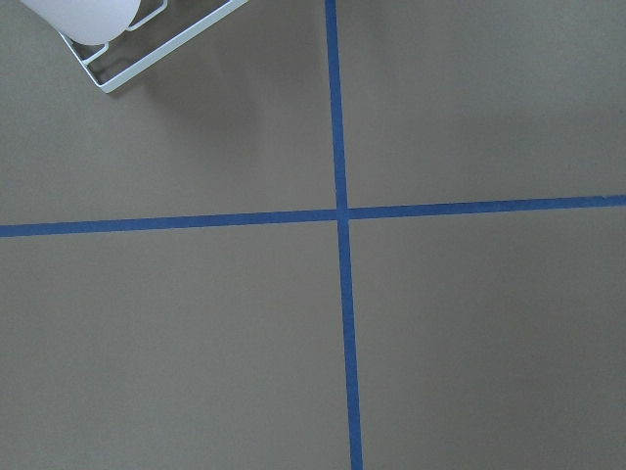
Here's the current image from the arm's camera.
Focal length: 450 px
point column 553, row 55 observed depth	406 millimeters
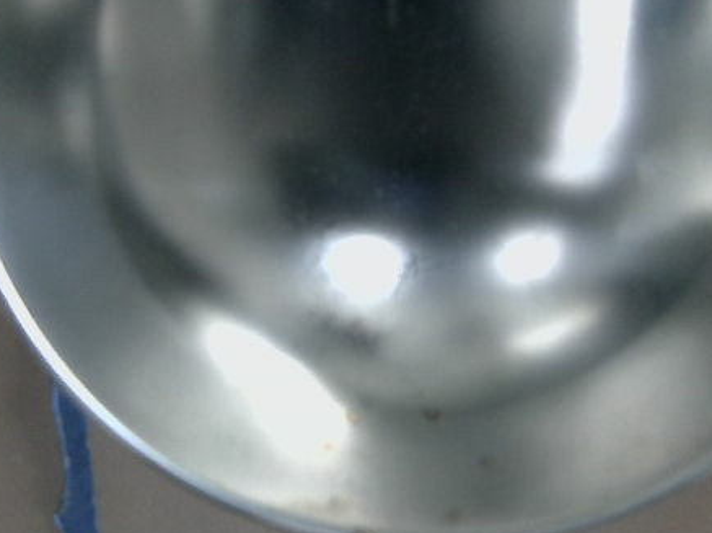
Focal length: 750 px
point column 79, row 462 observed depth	165 millimeters
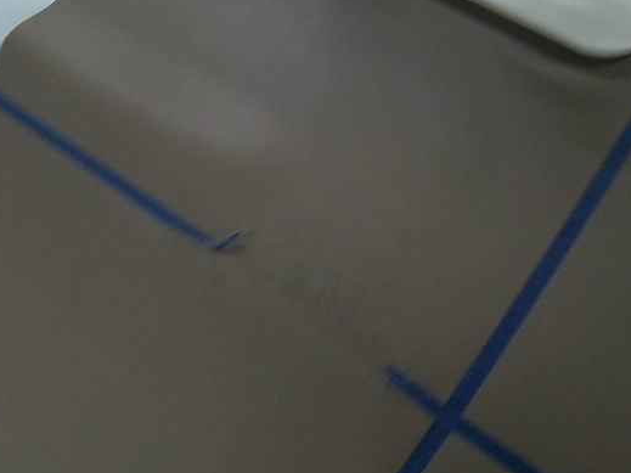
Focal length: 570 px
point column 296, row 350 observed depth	322 millimeters
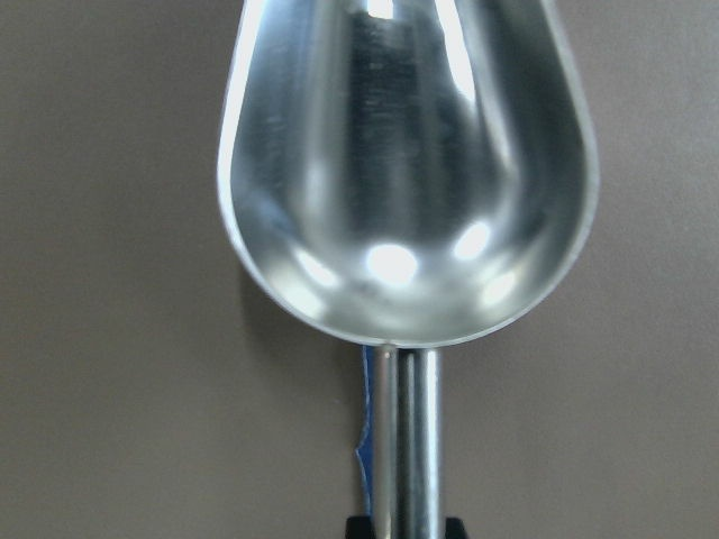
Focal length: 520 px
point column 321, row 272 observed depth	148 millimeters
